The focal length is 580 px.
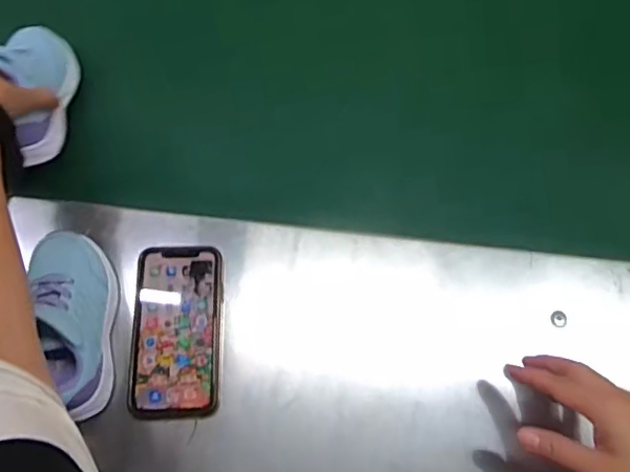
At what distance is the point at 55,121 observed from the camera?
586mm

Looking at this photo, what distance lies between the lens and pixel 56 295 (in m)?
0.493

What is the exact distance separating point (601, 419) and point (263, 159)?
18.49 inches

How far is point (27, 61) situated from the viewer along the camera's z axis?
1.902 ft

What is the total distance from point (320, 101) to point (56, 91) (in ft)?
1.009

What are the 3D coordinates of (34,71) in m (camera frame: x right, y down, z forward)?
(-0.279, -0.163, 0.578)

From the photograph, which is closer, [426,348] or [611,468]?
[611,468]

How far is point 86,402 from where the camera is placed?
482 mm

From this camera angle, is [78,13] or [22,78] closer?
[22,78]

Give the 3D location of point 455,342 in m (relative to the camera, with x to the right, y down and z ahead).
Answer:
(0.137, 0.104, 0.570)

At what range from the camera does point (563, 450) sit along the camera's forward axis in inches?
16.81

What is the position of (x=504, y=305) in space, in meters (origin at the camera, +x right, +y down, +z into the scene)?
(0.183, 0.067, 0.563)

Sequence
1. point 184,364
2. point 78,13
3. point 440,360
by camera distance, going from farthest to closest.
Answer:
1. point 78,13
2. point 440,360
3. point 184,364

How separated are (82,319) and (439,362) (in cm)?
33.0

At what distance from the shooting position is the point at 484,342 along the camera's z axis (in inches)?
22.25

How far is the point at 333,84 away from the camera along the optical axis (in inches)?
28.92

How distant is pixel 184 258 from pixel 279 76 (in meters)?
0.292

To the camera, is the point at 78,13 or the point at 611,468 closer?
the point at 611,468

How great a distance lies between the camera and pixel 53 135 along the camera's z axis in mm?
578

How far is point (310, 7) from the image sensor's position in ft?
2.329

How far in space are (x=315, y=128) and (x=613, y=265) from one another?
0.377m

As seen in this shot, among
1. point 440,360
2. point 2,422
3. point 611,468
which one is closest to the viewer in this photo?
point 2,422

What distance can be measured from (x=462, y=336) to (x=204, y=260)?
26.0 cm
